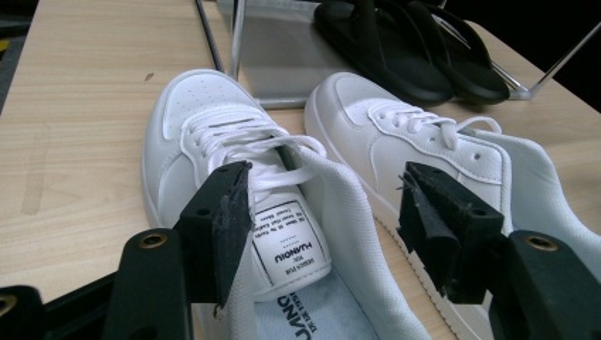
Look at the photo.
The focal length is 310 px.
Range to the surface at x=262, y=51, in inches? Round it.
15 inches.
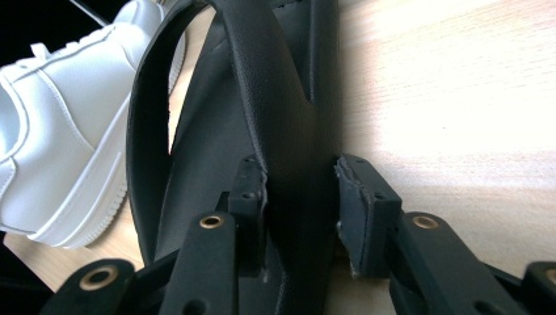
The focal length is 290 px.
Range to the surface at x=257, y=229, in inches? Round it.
3 inches.
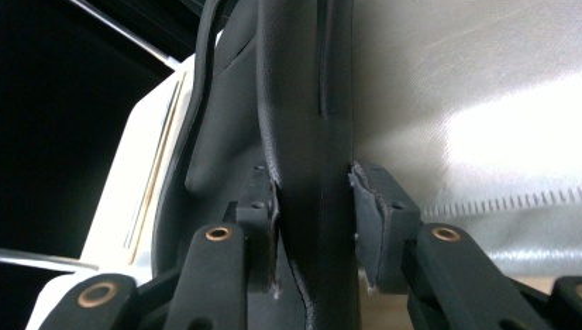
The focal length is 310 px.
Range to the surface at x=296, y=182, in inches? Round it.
4 inches.
